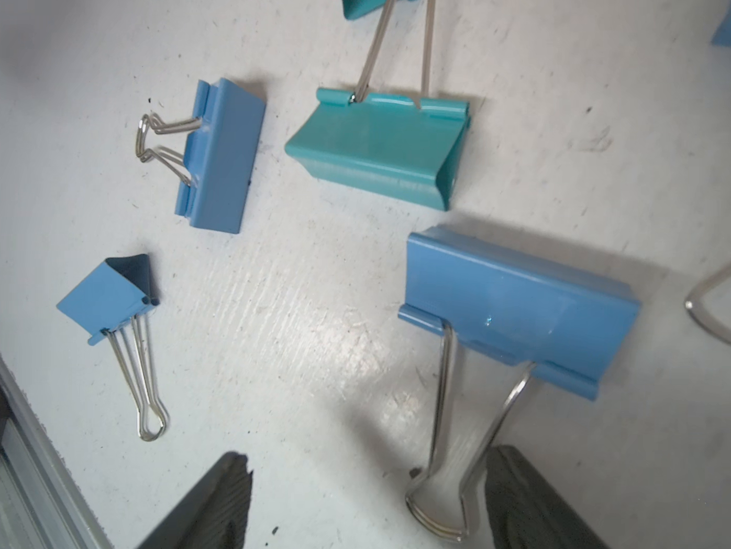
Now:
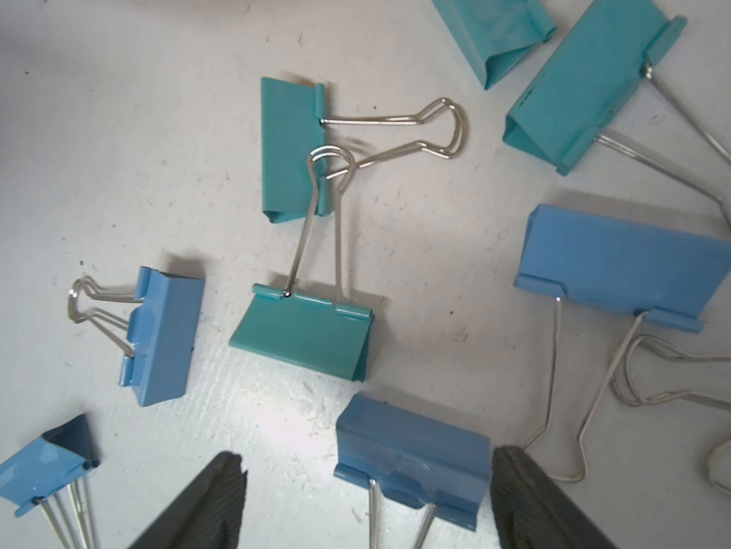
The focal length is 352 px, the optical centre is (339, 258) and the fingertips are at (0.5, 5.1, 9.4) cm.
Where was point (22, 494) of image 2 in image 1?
[94, 324]
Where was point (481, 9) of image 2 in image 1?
out of view
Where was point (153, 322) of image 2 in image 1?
[206, 140]
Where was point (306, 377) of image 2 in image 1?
[373, 209]
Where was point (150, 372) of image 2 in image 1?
[202, 192]
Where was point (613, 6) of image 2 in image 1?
out of view
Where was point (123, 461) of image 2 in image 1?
[179, 302]
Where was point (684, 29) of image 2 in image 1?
out of view
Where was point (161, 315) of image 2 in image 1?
[214, 129]
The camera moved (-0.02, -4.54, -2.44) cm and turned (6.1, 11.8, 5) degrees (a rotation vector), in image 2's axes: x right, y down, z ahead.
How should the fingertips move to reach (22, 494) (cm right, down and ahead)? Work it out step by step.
Same point in image 1: (94, 324)
Lens distortion: small, but non-square pixels can throw off triangulation
Depth by eye ≈ 16.3 cm
Right of the camera ≈ -14.9 cm
Down from the camera ≈ 10.2 cm
From the fingertips = (right, down, depth) - fingertips = (-14.9, 10.2, 16.3) - (0.5, 5.1, 9.4) = (-15.4, 5.1, 6.9) cm
Would the fingertips close on that exact spot? no
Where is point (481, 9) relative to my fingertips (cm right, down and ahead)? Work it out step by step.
Same point in image 1: out of view, so can't triangulate
Depth by eye ≈ 11.4 cm
Right of the camera ≈ 4.6 cm
Down from the camera ≈ -7.6 cm
From the fingertips = (right, down, depth) - fingertips = (4.6, -7.6, 11.4) - (0.5, 5.1, 9.4) = (4.1, -12.7, 2.0) cm
Would the fingertips close on that exact spot? no
